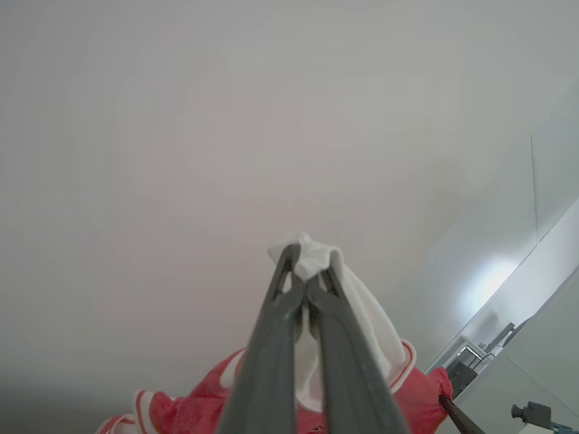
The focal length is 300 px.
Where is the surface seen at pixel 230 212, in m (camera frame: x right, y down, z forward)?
(-0.069, -0.005, 0.353)

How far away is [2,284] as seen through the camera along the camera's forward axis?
27.5 cm

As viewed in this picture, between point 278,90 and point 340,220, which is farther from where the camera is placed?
point 340,220

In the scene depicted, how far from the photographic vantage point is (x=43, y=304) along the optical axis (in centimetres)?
29.5

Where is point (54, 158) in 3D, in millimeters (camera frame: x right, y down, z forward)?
(-199, -50, 255)

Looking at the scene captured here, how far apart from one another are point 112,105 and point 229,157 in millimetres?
113

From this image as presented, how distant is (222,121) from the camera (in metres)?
0.300

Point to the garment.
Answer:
(184, 412)

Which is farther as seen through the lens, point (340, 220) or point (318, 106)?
point (340, 220)

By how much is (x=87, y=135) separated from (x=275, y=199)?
0.203 m

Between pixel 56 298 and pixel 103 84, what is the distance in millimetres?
211

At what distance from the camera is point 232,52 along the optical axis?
277 millimetres

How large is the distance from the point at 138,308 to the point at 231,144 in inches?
8.46

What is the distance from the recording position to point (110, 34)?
23.6 centimetres

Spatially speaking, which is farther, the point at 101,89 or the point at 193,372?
the point at 193,372

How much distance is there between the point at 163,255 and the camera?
334mm

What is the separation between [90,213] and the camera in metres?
0.279

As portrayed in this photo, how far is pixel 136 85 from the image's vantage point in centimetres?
25.3
